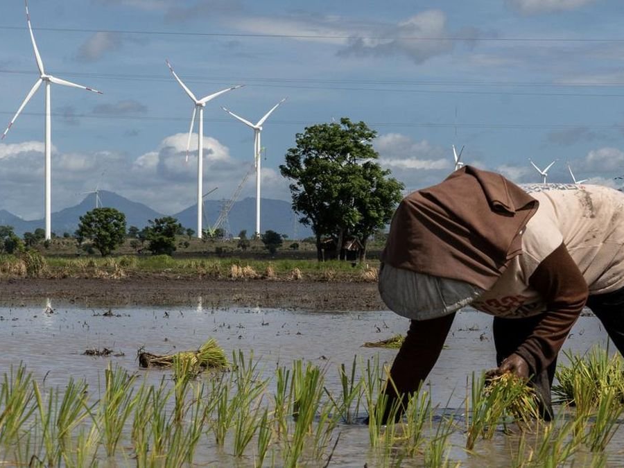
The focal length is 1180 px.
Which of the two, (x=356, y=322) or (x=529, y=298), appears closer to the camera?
(x=529, y=298)

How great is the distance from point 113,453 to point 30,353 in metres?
6.69

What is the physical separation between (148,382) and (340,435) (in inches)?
139

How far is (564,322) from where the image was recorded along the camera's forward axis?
580 centimetres

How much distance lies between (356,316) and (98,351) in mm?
10107

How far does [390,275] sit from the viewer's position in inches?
222

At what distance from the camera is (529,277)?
567 cm

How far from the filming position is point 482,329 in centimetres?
1812

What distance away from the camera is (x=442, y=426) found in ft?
22.9

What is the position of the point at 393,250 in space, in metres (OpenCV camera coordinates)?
(0.39, 0.08, 5.62)

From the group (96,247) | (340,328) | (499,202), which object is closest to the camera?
(499,202)

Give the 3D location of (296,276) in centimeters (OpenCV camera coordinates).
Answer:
(-50, 138, 3806)

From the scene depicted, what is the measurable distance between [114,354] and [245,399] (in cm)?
649

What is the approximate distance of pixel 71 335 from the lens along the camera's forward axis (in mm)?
15222

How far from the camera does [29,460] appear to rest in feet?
18.2

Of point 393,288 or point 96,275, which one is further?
point 96,275

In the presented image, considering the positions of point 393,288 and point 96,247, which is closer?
point 393,288

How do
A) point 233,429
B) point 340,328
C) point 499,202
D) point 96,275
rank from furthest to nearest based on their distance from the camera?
1. point 96,275
2. point 340,328
3. point 233,429
4. point 499,202

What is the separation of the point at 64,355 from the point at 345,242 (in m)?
62.1

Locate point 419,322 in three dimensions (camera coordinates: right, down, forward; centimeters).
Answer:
(55, 45, 603)

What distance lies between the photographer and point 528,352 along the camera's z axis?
5.89 metres

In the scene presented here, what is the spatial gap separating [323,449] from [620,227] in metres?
1.91

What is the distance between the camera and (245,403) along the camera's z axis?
20.2 feet
